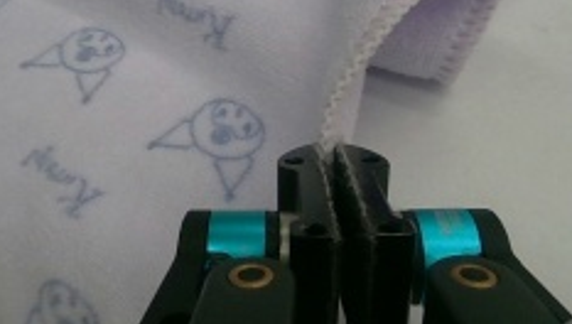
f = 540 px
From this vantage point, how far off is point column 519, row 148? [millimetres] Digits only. 129
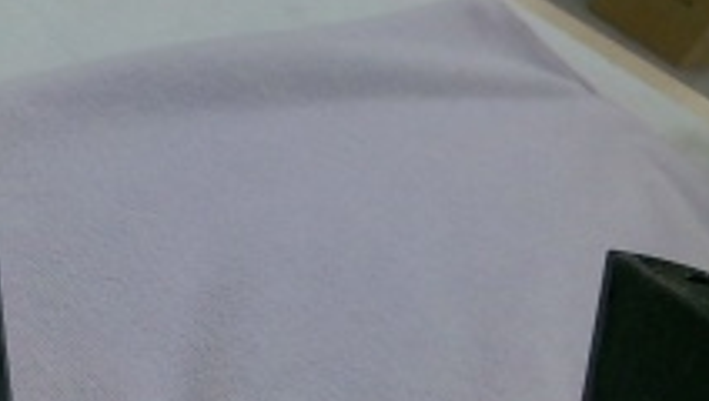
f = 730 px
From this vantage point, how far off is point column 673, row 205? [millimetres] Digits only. 363
